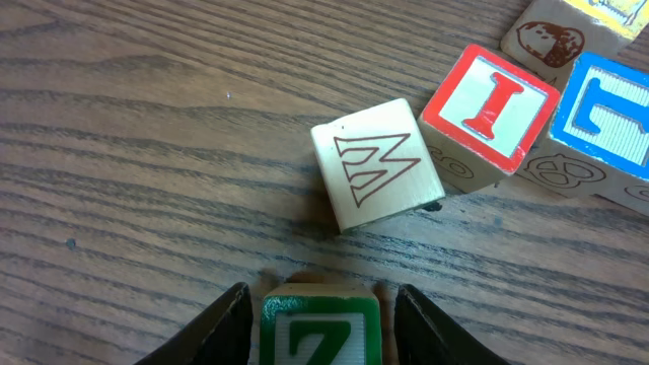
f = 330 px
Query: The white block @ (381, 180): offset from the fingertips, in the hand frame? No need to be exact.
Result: right by 0.02 metres, up by 0.03 metres and forward by 0.01 metres
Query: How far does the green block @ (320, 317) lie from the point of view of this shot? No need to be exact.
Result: approximately 0.08 metres
